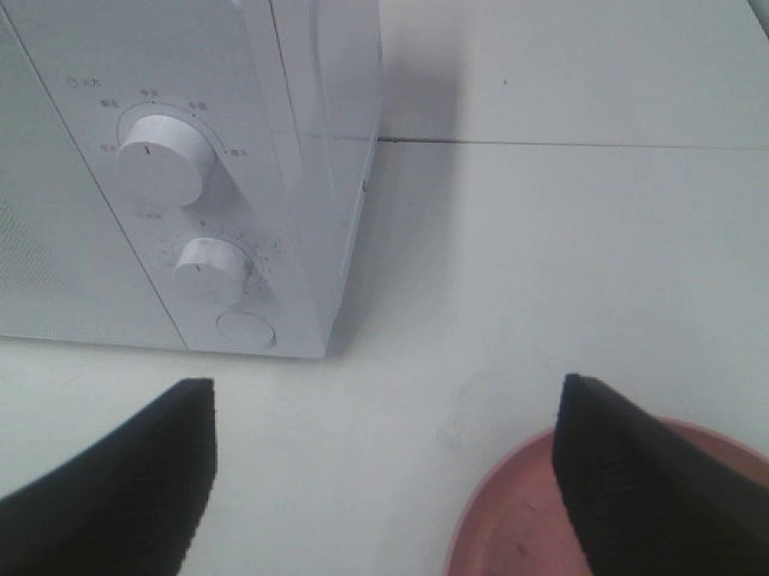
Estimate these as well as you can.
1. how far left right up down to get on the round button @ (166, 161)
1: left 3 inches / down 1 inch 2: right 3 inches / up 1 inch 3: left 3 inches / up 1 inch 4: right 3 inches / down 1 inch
3: left 3 inches / up 1 inch
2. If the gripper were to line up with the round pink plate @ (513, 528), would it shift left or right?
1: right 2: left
1: right
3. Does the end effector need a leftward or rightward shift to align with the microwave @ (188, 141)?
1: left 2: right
1: left
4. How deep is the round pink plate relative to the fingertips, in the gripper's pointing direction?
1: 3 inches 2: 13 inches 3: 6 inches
3: 6 inches
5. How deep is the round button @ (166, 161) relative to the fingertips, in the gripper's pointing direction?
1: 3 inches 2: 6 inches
2: 6 inches
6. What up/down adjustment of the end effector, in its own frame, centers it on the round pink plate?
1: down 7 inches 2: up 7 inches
1: down 7 inches
